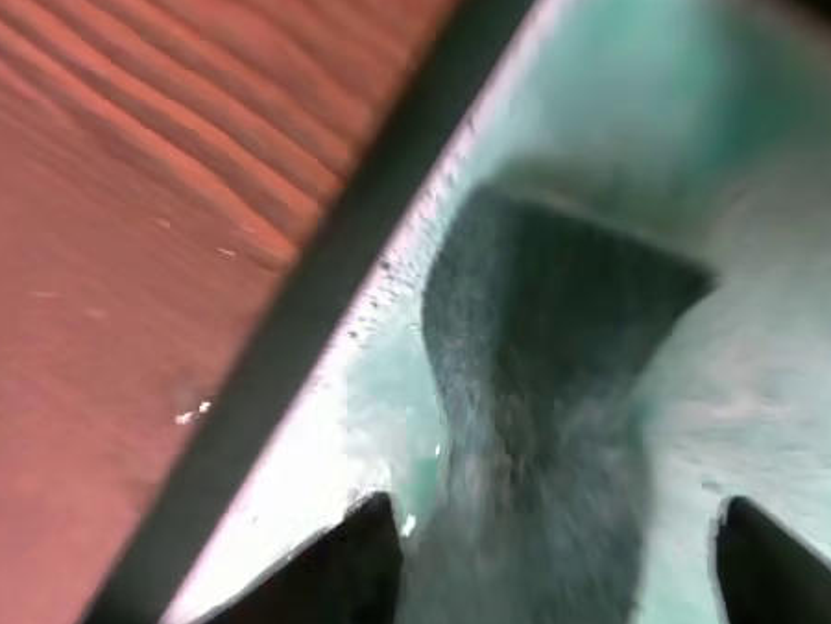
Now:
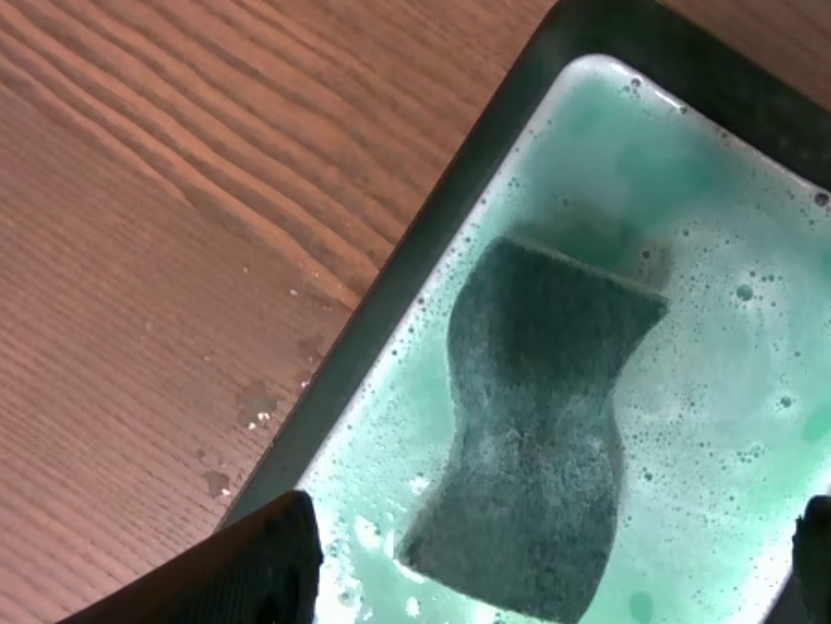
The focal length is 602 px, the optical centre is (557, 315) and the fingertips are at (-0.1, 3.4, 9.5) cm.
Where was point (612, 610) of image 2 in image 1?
out of view
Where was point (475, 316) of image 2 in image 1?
[451, 295]
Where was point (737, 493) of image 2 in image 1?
[823, 510]
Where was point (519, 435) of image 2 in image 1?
[511, 462]
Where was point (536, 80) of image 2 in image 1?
out of view
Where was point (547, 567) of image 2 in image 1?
out of view
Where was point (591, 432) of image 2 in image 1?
[609, 450]
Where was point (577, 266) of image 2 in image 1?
[588, 224]
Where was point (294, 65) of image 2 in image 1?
out of view
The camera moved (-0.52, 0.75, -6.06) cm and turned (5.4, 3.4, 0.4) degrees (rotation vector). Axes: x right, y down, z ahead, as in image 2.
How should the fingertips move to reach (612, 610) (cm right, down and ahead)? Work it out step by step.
Same point in image 1: out of view, so can't triangulate
Depth ~ 22.2 cm
Right of the camera = (x - centre x) * depth / focal length = (612 - 557) * 22.2 / 602 = 2.0 cm
Down from the camera = (y - centre y) * depth / focal length = (610 - 315) * 22.2 / 602 = 10.9 cm
Offset = (right, down, depth) - fingertips = (2.0, 10.9, 22.2) - (-0.1, 3.4, 9.5) = (2.1, 7.5, 12.7) cm
Would closing now pinch that exact spot? no
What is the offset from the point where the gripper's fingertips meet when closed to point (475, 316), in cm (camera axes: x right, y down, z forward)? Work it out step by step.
Same point in image 1: (451, 295)
Lens distortion: small
With the camera's turn undone = (451, 295) rotated by (-5.4, -3.4, -0.4) degrees = (414, 353)
Shift in x = 414 - 475 = -61 px
Pixels from centre = 414 - 557 = -143 px
Depth = (focal length * move right - pixels from centre * move ahead) / shift = (602 * (-0.52) - (-143) * (-6.06)) / (-61) = (-313.04 - 866.58) / (-61) = -1179.62 / (-61) = 19.3 cm
Right of the camera = (x - centre x) * depth / focal length = (475 - 557) * 19.3 / 602 = -2.6 cm
Down from the camera = (y - centre y) * depth / focal length = (316 - 315) * 19.3 / 602 = 0.0 cm
Offset = (right, down, depth) - fingertips = (-2.6, 0.0, 19.3) - (-0.1, 3.4, 9.5) = (-2.5, -3.4, 9.8) cm
Would closing now pinch that exact spot? no
